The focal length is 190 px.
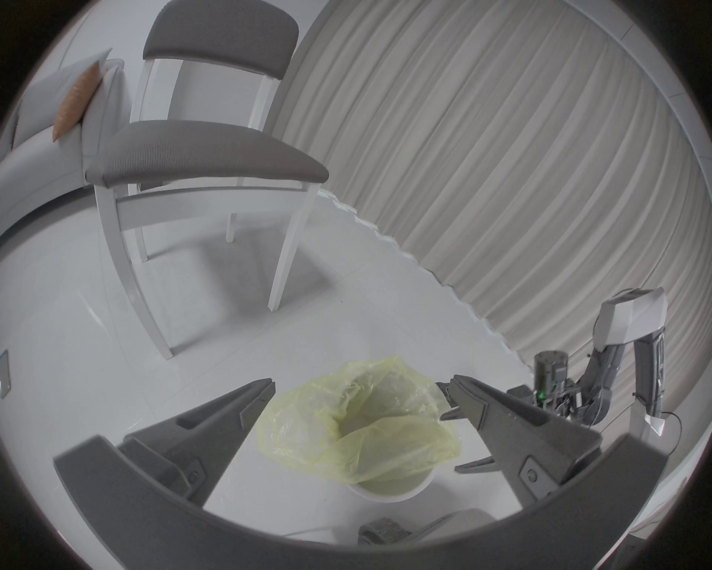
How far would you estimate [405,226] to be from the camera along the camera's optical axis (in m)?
1.328

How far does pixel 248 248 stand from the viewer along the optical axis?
0.705 meters

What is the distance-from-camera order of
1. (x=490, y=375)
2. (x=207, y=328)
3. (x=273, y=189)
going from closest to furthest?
(x=273, y=189) < (x=207, y=328) < (x=490, y=375)

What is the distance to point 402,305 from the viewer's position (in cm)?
93.9

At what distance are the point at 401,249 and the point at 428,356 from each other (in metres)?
0.830

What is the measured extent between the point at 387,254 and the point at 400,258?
121 millimetres

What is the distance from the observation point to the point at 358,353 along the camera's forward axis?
2.049 ft

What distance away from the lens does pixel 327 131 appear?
4.149 ft

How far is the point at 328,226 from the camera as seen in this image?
1145 millimetres

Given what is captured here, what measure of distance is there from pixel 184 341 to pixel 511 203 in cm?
159.5

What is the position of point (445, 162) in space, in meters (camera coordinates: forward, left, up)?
(1.045, -0.588, 0.805)

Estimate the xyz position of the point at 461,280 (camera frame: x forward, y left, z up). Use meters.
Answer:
(1.295, -0.770, 0.041)

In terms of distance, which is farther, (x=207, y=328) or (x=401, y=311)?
(x=401, y=311)

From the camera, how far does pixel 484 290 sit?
121.5cm

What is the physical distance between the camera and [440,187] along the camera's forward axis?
1.090 meters

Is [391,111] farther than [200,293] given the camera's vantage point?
Yes

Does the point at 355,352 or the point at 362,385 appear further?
the point at 355,352

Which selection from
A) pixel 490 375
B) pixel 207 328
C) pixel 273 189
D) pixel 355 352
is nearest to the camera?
pixel 273 189

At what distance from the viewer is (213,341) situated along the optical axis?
0.423 metres

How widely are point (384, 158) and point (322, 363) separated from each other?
53.11 inches

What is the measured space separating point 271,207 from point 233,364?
389 mm

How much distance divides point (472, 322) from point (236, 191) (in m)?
1.427

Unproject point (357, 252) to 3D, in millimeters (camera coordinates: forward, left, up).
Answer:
(1089, -10, 191)
